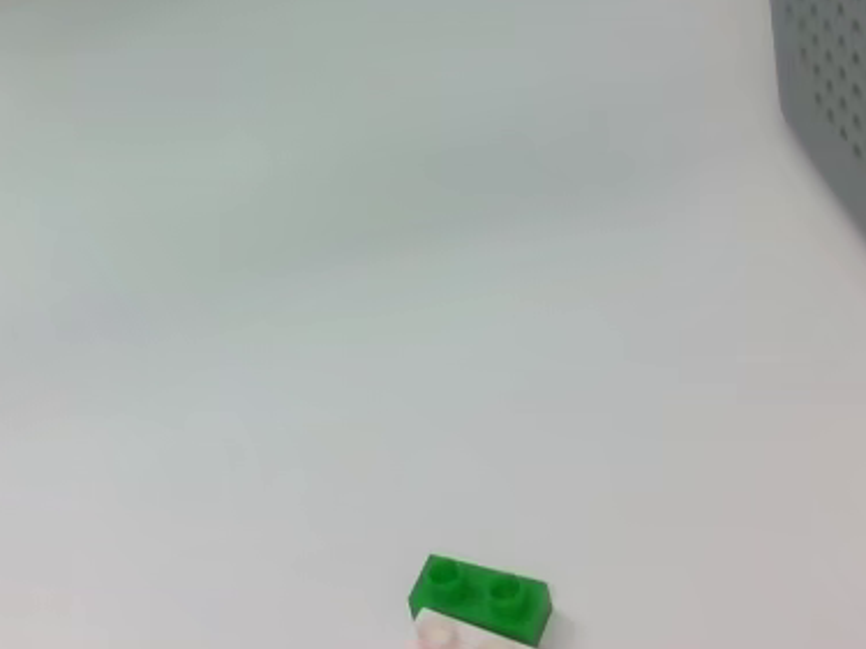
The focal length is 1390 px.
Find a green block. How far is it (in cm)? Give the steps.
Location: (504, 603)
Edge pixels: (415, 583), (547, 616)
Size in pixels = √((547 − 415)² + (616 − 583)²) = 136 px
True size ≈ 3.3 cm
Distance from the camera = focal length × true size ÷ size in pixels = 1390 × 3.3 ÷ 136 = 33.7 cm
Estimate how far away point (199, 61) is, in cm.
62.7
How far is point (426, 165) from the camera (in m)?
0.51
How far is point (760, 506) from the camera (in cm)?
34.7
